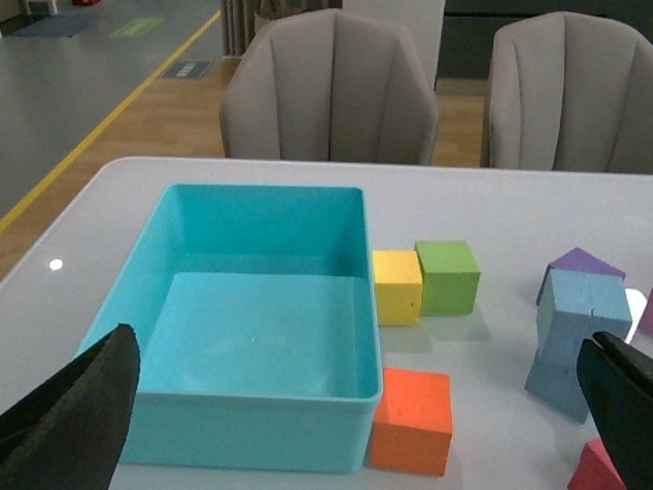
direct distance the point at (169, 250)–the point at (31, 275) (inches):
7.3
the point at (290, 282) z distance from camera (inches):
25.8
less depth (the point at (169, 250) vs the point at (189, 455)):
point at (189, 455)
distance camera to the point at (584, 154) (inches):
43.2
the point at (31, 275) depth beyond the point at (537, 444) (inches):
7.2
